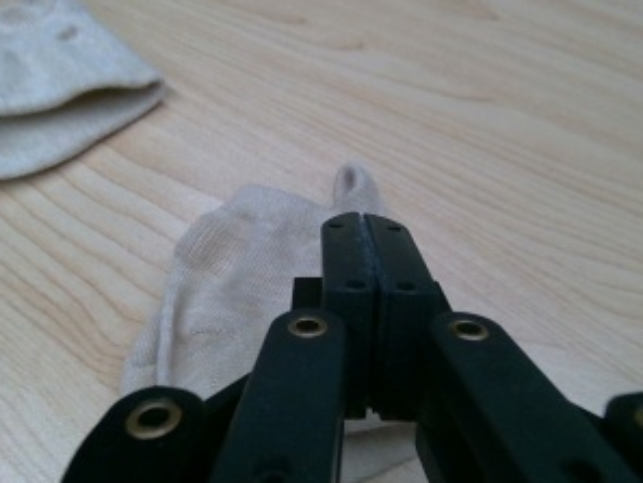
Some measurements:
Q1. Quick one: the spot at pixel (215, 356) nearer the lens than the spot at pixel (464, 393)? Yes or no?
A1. no

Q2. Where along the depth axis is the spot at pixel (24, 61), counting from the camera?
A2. About 6.9 inches from the camera.

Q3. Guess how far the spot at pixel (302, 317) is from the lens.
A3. 2.9 inches.

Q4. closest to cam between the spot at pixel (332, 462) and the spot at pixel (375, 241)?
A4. The spot at pixel (332, 462), it seems.

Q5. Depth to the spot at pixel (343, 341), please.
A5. The depth is 2.7 inches.

